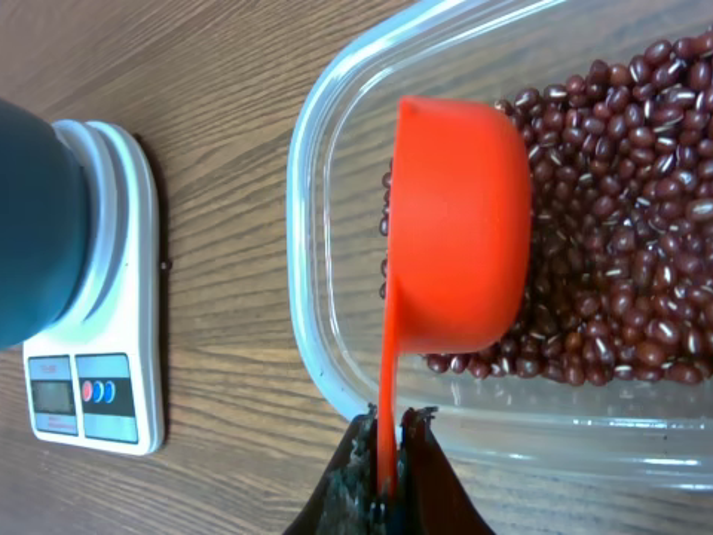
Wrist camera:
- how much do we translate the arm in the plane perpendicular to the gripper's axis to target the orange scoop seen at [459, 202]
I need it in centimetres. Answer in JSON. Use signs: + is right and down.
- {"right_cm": 1.1, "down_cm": -4.3}
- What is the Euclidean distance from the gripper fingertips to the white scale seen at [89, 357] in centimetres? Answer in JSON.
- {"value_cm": 29.6}
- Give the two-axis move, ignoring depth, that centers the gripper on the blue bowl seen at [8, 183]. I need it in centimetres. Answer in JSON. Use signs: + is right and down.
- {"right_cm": -19.6, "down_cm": -1.0}
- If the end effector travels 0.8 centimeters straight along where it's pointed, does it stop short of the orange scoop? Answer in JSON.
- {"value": true}
